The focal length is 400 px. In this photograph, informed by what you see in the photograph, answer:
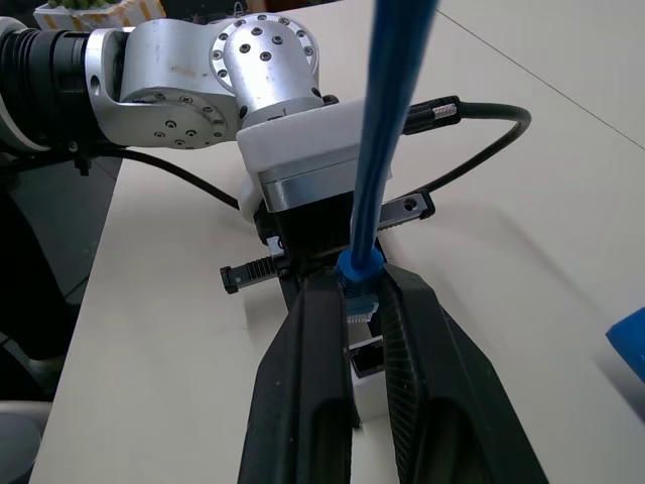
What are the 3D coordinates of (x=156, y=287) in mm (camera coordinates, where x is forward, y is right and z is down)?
(253, -102, 29)

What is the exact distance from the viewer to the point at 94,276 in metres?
0.264

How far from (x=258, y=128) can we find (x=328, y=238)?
2.04 inches

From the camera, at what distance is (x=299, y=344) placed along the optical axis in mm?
68

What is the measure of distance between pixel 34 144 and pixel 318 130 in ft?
0.623

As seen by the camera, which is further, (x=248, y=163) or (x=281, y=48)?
(x=281, y=48)

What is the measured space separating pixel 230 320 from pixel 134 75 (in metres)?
0.140

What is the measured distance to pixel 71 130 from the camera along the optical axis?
222 millimetres

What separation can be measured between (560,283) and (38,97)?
302 millimetres

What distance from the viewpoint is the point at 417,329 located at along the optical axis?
0.069 meters

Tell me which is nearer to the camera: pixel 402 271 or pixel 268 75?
pixel 402 271

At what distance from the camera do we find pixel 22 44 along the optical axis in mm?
205

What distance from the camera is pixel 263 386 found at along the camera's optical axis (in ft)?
0.212

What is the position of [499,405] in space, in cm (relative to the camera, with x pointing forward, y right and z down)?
(6.1, 2.8, 2.5)

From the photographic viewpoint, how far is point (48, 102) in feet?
0.689

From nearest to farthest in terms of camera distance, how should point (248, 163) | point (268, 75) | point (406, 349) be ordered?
point (406, 349) → point (248, 163) → point (268, 75)

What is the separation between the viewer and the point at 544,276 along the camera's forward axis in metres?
0.225

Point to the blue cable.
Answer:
[388, 121]
